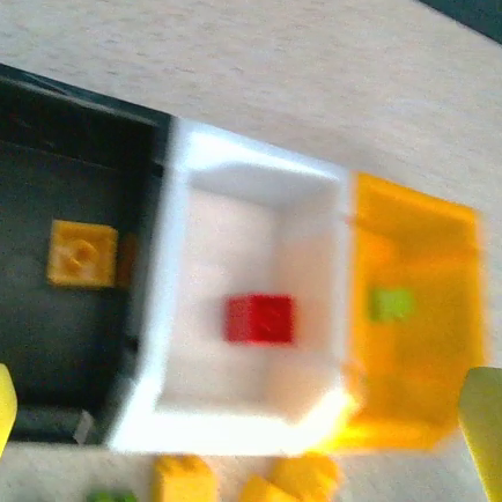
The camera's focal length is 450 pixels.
Must the orange brick at (x=82, y=253) go left or right to be in the horizontal centre of the picture? right
Is the 2 centimeters finger gap wide enough to fit the orange brick at (x=82, y=253)? Return a boolean. false
